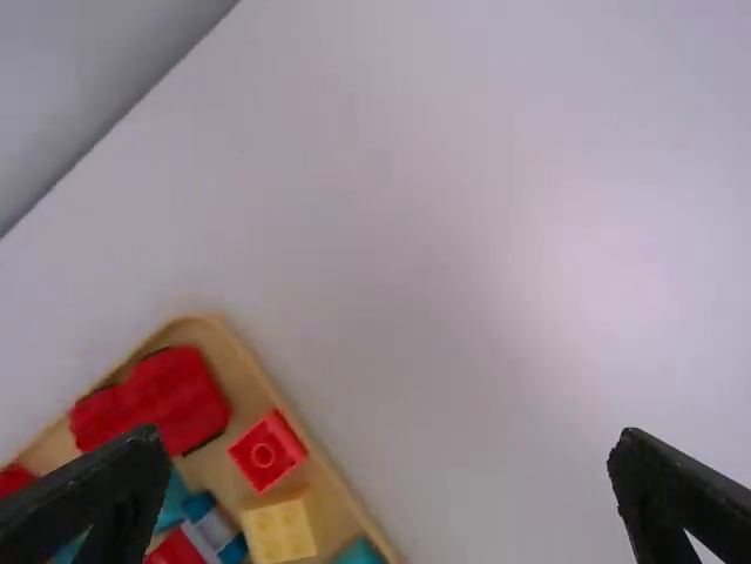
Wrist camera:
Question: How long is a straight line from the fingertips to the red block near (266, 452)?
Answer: About 7.3 in

